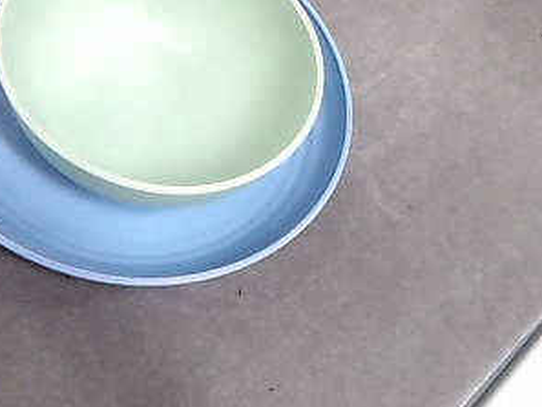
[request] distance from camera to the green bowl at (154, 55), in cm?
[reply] The camera is 40.1 cm from the green bowl at (154, 55).
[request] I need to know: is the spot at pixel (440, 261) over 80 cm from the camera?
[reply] No.
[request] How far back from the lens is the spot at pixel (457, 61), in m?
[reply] About 0.463 m.
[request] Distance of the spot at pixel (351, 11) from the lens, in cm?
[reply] Maybe 45.8 cm.
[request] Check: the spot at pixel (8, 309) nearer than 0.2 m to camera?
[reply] No.
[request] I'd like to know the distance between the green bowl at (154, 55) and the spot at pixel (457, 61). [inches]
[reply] Close to 6.9 in.
